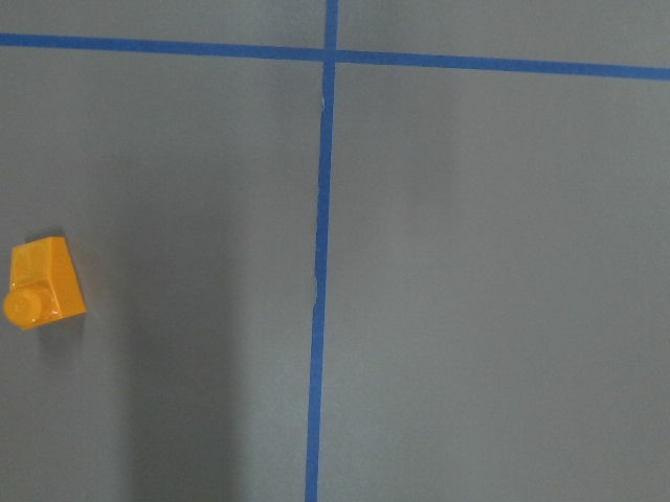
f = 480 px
How far does the camera sit from the surface at (97, 397)? Measure in mm. Return JSON.
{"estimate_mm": 390}
I'd like the distance from the camera to the surface at (59, 189). Measure in mm. Return JSON.
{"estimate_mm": 388}
What is the depth value of the surface at (595, 212)? Measure in mm. Return JSON.
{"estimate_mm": 404}
